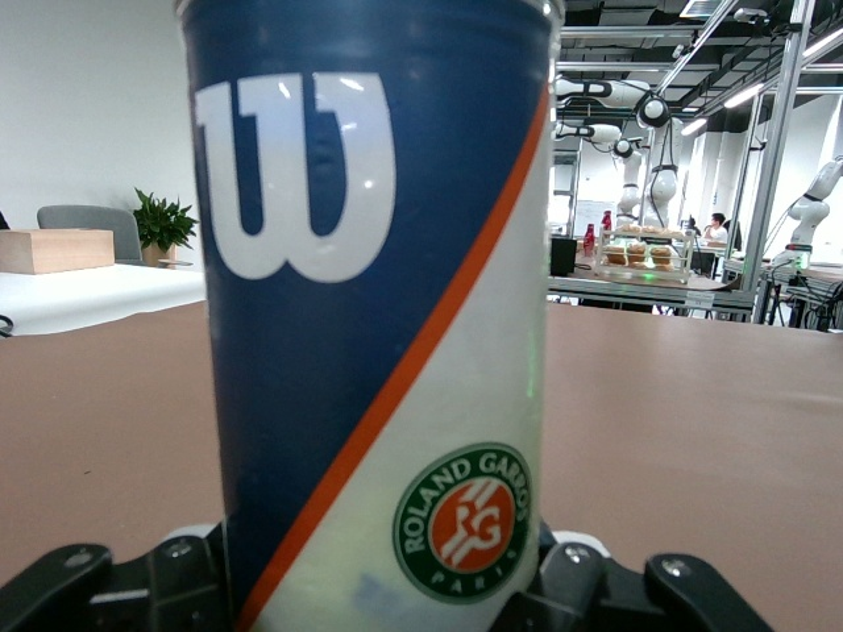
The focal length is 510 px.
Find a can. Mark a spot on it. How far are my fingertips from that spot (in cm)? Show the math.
Where the fingertips would meet: pixel (393, 514), depth ≈ 16.4 cm
Can: pixel (374, 302), depth ≈ 7.3 cm
Forward = object depth − fingertip depth = 7.3 − 16.4 = -9.1 cm
Right of the fingertips ≈ 0.3 cm
Down from the fingertips ≈ -6.5 cm
Total distance = √(forward² + right² + down²) = √((-9.1)² + 0.3² + (-6.5)²) = 11.2 cm
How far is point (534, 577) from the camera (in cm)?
9.8
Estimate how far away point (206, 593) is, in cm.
9.0
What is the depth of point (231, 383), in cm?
8.3
